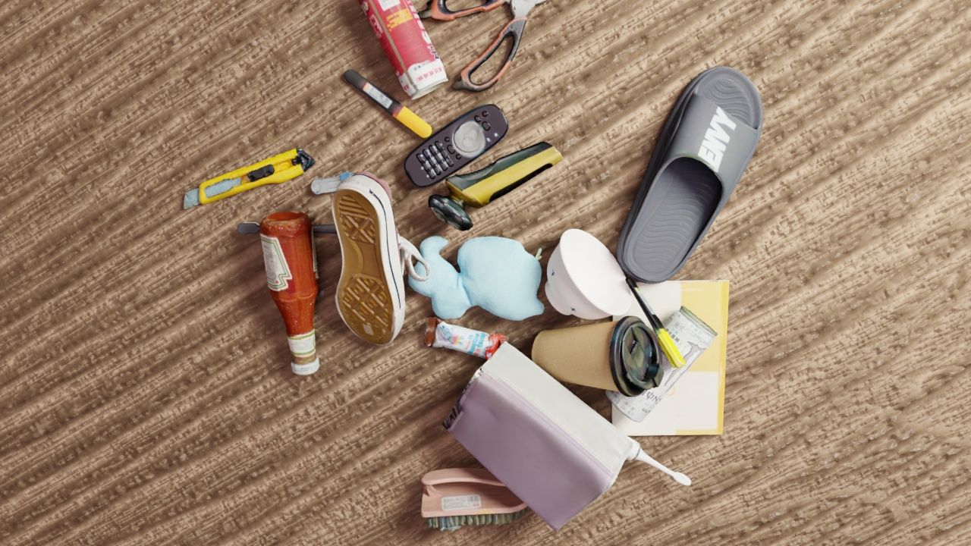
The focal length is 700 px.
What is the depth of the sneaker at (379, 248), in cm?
82.2
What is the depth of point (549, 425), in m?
0.794
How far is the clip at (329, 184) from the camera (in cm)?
85.1
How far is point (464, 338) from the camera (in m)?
0.868
